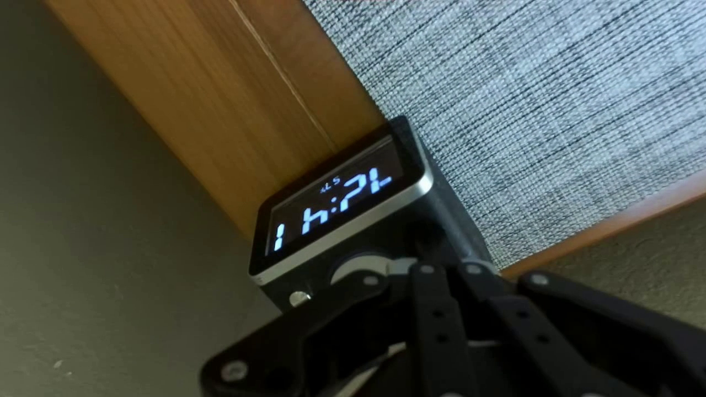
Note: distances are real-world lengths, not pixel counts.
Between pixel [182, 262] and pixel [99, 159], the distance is 162 millimetres.
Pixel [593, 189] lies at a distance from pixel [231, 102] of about 205 millimetres.
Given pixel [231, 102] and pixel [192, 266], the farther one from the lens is pixel [192, 266].
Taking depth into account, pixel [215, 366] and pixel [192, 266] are 504 millimetres apart.
